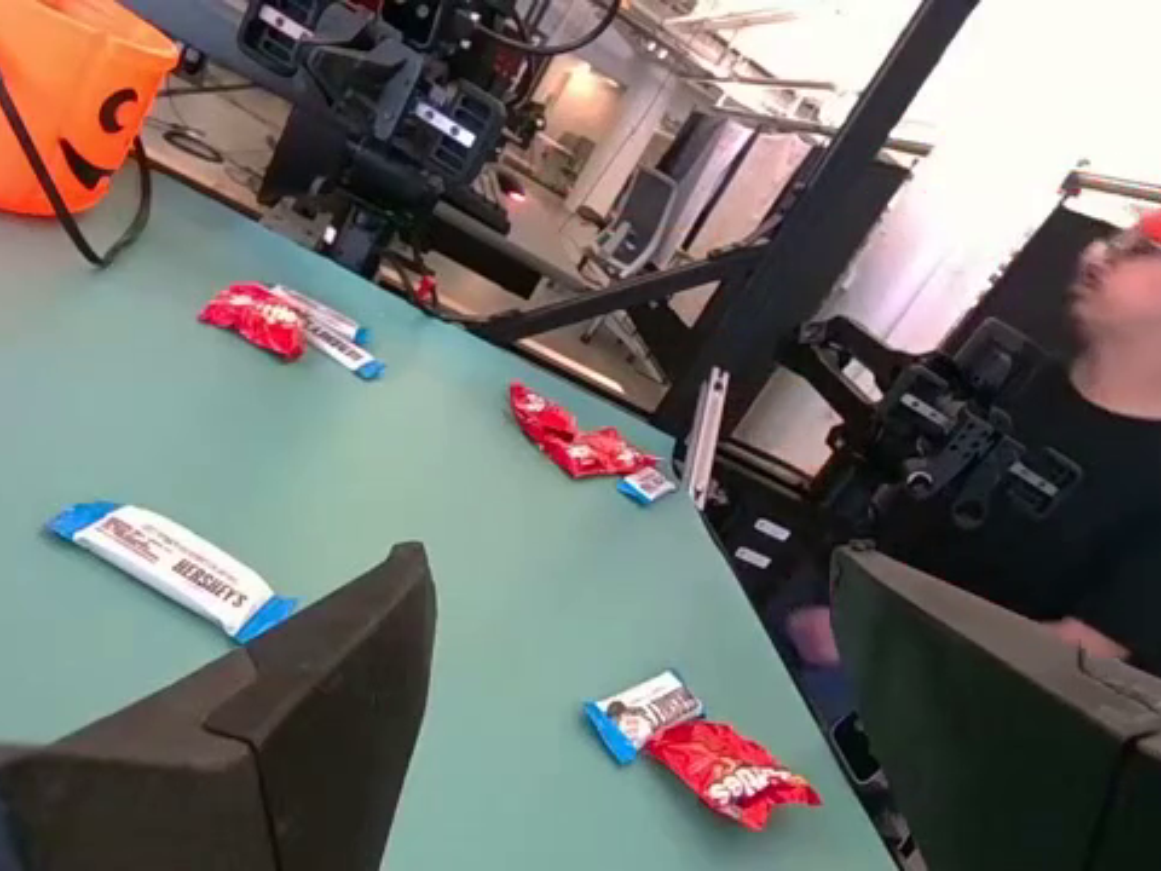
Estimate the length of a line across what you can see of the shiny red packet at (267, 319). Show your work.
Physical span ≈ 6.5 cm
Endpoints: (216, 296), (304, 337)
Span in pixels = sqrt((304 - 216)^2 + (337 - 296)^2) = 97 px
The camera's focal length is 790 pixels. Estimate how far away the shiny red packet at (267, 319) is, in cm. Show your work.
Depth = focal length * physical span / span in pixels = 790 * 6.5 / 97 = 52.9 cm
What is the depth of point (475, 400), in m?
0.653
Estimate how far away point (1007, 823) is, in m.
0.070
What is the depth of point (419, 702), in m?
0.097
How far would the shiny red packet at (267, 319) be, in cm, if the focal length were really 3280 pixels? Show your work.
Depth = focal length * physical span / span in pixels = 3280 * 6.5 / 97 = 219.8 cm
